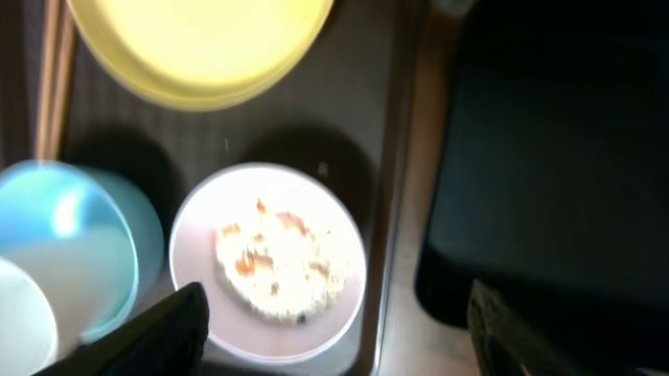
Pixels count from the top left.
Which way the rice crumbs @ (274, 266) moves to reach the shallow tray @ (554, 157), left or right in the image: right.
Sliding the rice crumbs @ (274, 266) over to the shallow tray @ (554, 157) would move it in the image in this vertical direction: up.
